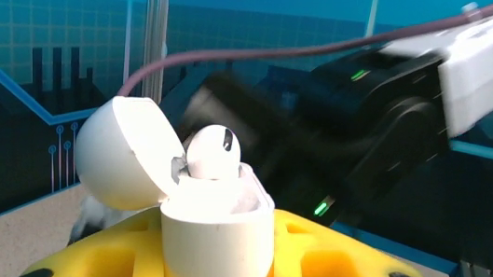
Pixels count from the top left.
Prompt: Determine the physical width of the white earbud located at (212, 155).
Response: 0.5in

